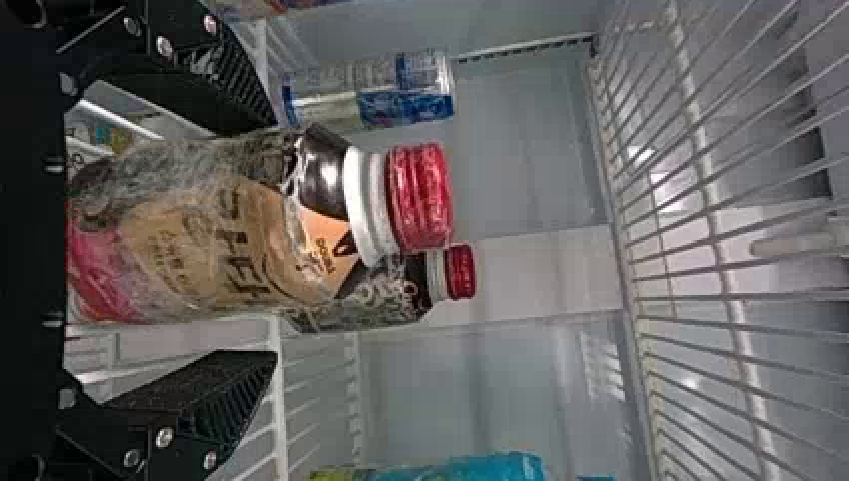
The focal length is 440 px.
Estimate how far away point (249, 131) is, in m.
0.157
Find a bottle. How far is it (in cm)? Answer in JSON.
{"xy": [223, 225], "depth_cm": 12.9}
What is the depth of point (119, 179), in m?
0.140
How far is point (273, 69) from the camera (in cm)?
33.6
